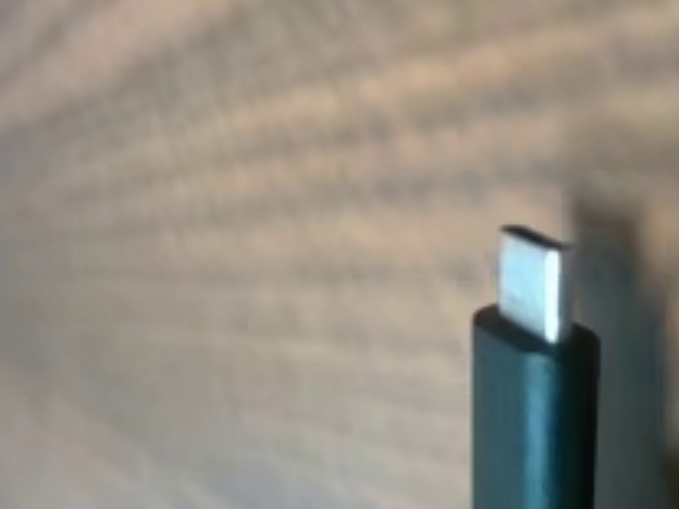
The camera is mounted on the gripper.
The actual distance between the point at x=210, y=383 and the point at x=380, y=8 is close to 9 centimeters.
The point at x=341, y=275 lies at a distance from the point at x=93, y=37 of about 6 centimeters.
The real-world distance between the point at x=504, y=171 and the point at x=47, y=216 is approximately 13 centimeters.
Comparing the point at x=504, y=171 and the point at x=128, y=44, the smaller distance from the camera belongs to the point at x=504, y=171.
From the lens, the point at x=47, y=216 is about 21 centimeters away.
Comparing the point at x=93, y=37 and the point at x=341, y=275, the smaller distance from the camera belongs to the point at x=341, y=275.
